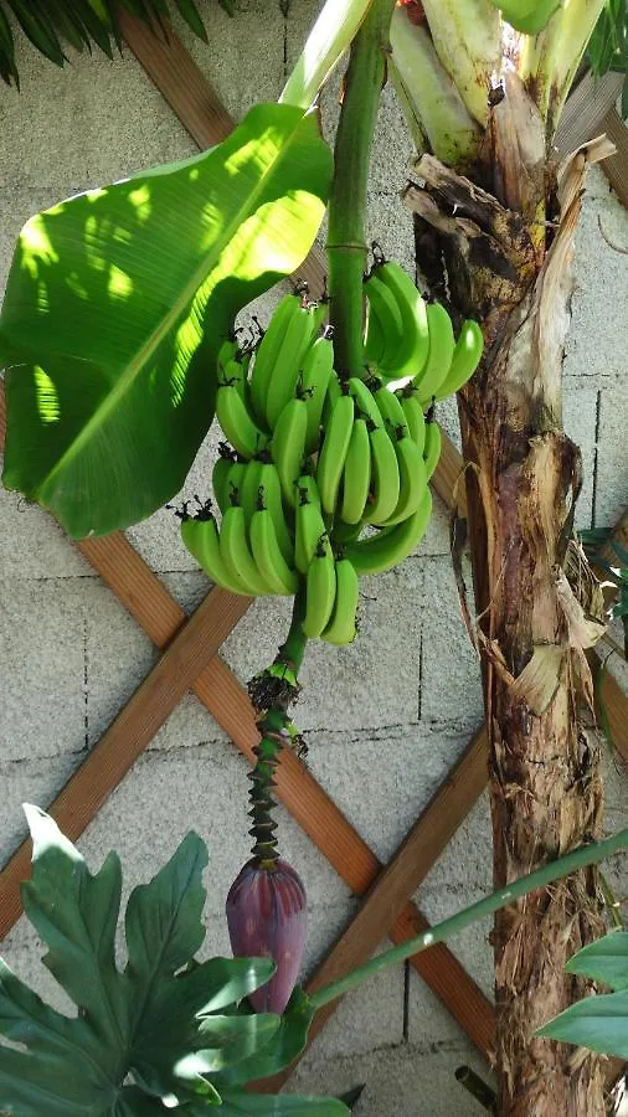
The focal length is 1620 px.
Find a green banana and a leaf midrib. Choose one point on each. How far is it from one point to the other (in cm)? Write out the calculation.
Green banana: pixel (271, 353), depth ≈ 176.6 cm
Leaf midrib: pixel (164, 325), depth ≈ 171.7 cm
Gap in the image plane ≈ 11.4 cm
Depth gap = 176.6 − 171.7 = 4.9 cm
Total distance = √(gap in the image plane² + depth gap²) = √(11.4² + 4.9²) = 12.4 cm
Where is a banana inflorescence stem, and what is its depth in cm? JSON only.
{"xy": [273, 735], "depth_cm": 166.9}
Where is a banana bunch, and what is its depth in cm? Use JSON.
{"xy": [327, 453], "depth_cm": 170.1}
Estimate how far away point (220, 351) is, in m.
1.776
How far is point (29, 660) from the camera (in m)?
2.600
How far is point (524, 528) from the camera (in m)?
1.998
